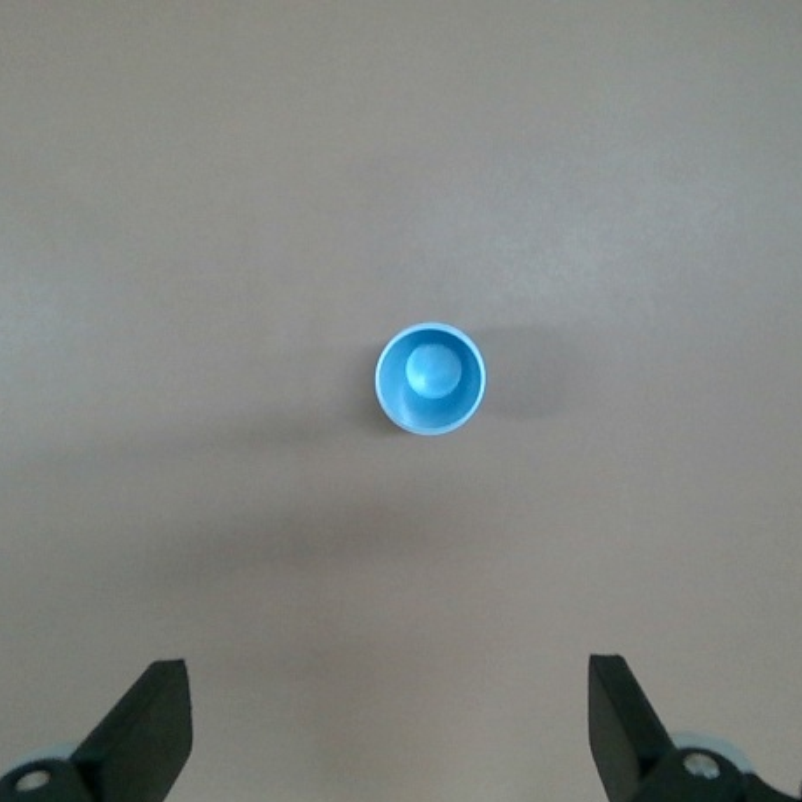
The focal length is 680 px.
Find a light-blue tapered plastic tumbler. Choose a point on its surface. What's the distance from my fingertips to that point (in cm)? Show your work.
Where the fingertips would meet: at (389, 668), depth ~ 16.4 cm
Light-blue tapered plastic tumbler: at (432, 366), depth ~ 58.4 cm
Ahead = object depth - fingertip depth = 58.4 - 16.4 = 42.0 cm
Right of the fingertips ~ 0.9 cm
Down from the fingertips ~ -10.8 cm
Total distance = sqrt(ahead**2 + right**2 + down**2) = sqrt(42.0**2 + 0.9**2 + (-10.8)**2) = 43.4 cm
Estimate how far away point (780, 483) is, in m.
0.588
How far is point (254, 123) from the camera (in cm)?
56.0
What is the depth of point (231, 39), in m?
0.550
